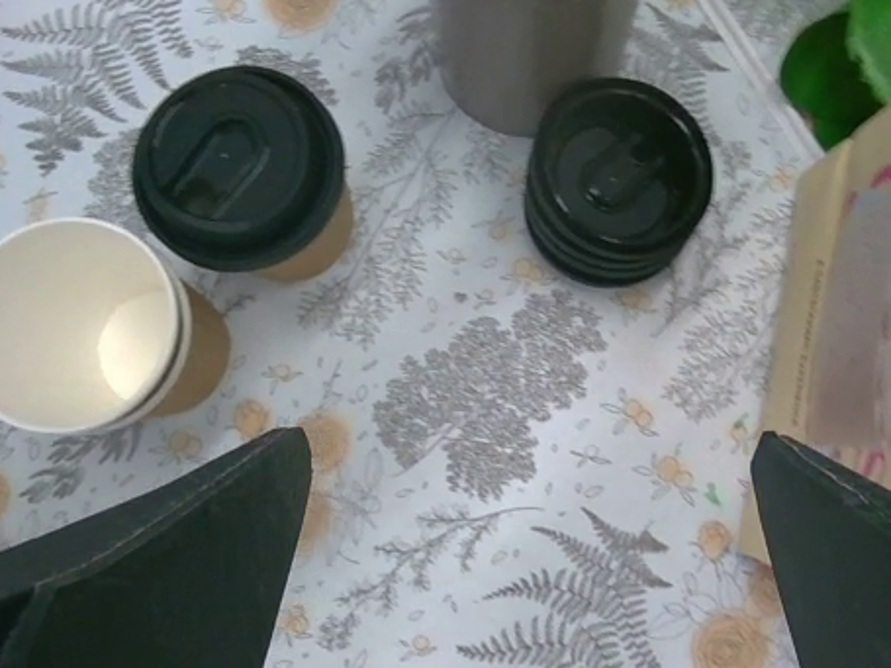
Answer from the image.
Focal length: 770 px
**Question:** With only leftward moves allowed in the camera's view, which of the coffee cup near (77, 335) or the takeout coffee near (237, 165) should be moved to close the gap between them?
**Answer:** the takeout coffee

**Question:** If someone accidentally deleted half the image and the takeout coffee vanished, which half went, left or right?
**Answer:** left

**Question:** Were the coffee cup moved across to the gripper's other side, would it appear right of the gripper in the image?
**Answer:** yes

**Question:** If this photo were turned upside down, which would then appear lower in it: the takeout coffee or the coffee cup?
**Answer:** the takeout coffee

